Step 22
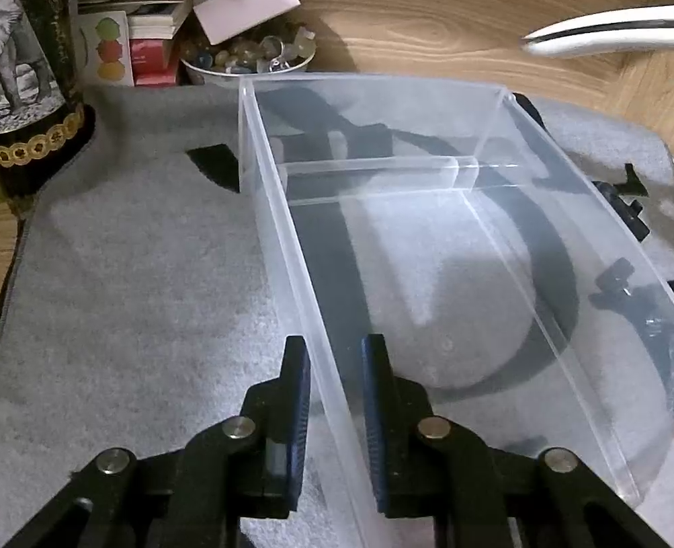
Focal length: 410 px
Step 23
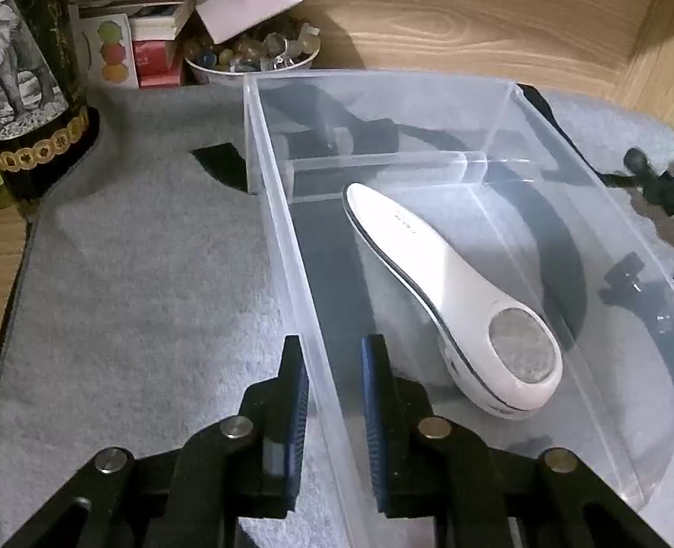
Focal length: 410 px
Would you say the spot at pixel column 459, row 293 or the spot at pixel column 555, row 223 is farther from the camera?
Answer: Probably the spot at pixel column 555, row 223.
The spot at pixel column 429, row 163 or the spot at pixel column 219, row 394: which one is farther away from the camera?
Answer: That would be the spot at pixel column 429, row 163.
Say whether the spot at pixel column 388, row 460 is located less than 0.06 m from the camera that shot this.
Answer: No
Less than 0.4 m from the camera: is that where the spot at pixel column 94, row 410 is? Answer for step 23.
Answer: Yes
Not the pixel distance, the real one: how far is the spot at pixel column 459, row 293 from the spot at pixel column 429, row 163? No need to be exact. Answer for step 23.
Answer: I get 0.11 m.
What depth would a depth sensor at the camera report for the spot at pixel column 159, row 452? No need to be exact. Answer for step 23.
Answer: Looks like 0.15 m.
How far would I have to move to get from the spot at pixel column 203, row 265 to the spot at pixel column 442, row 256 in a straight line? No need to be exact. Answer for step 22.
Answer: Around 0.13 m, point to point.
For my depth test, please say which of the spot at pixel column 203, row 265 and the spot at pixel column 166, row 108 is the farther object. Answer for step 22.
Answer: The spot at pixel column 166, row 108, by depth.
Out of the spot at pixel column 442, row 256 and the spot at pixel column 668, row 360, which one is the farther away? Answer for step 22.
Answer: It would be the spot at pixel column 442, row 256.
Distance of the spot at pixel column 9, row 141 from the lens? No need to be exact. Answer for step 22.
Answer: I'd say 0.16 m.
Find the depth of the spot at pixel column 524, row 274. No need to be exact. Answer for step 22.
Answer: Close to 0.23 m.
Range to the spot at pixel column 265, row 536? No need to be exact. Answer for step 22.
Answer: Estimated at 0.13 m.
